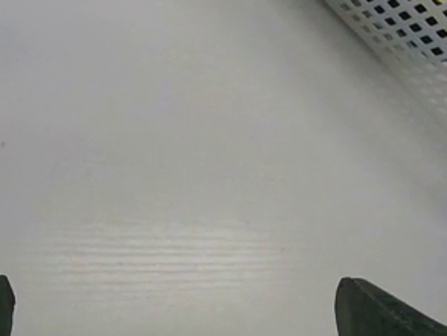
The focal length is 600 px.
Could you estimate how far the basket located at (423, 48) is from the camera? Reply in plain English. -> The basket located at (423, 48) sits 15.2 inches from the camera.
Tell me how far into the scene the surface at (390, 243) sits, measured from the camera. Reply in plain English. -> The z-distance from the camera to the surface at (390, 243) is 16.0 inches.
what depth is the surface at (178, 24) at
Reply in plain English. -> Measured from the camera, the surface at (178, 24) is 14.2 inches away.
